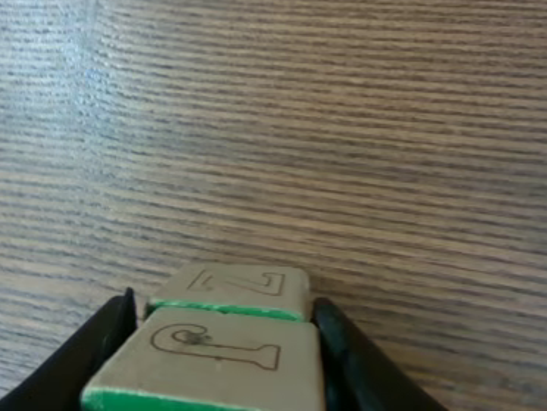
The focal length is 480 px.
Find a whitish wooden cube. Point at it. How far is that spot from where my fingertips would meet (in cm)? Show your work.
Where the fingertips would meet: at (221, 319), depth ~ 9.5 cm
Whitish wooden cube: at (205, 360), depth ~ 6.9 cm
Forward = object depth - fingertip depth = 6.9 - 9.5 = -2.6 cm
Right of the fingertips ~ -0.2 cm
Down from the fingertips ~ -0.4 cm
Straight-line distance = sqrt(forward**2 + right**2 + down**2) = sqrt((-2.6)**2 + (-0.2)**2 + (-0.4)**2) = 2.6 cm
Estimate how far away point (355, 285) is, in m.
0.113
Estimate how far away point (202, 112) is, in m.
0.121
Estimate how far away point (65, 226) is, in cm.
12.8
